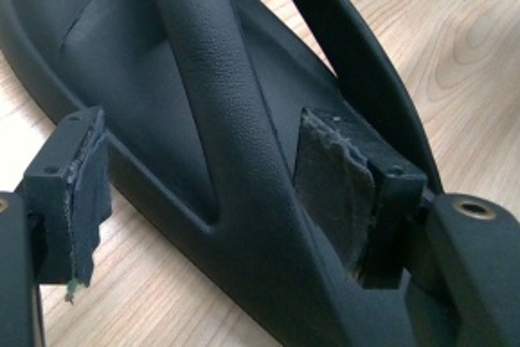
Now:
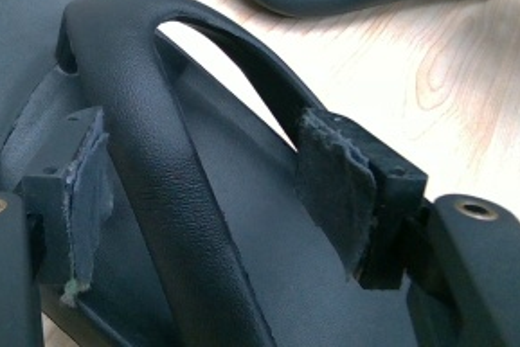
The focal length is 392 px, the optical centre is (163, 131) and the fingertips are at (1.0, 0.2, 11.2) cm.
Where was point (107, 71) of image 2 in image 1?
out of view
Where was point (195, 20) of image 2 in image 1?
out of view
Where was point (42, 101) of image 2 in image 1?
[102, 2]
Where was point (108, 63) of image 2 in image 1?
out of view
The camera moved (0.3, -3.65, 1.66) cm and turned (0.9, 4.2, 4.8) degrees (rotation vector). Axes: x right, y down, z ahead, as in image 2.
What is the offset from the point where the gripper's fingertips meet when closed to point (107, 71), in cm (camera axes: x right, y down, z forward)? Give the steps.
In image 1: out of view, so can't triangulate
Depth ≈ 10.3 cm
Right of the camera = (x - centre x) * depth / focal length = (107 - 163) * 10.3 / 392 = -1.5 cm
Down from the camera = (y - centre y) * depth / focal length = (71 - 131) * 10.3 / 392 = -1.6 cm
Offset = (right, down, depth) - fingertips = (-1.5, -1.6, 10.3) - (1.0, 0.2, 11.2) = (-2.5, -1.8, -0.9) cm
Would closing now pinch that exact spot? no
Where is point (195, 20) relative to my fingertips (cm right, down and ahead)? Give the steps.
In image 1: out of view, so can't triangulate
Depth ≈ 12.5 cm
Right of the camera = (x - centre x) * depth / focal length = (195 - 163) * 12.5 / 392 = 1.0 cm
Down from the camera = (y - centre y) * depth / focal length = (20 - 131) * 12.5 / 392 = -3.5 cm
Offset = (right, down, depth) - fingertips = (1.0, -3.5, 12.5) - (1.0, 0.2, 11.2) = (0.0, -3.7, 1.3) cm
Would closing now pinch that exact spot? no
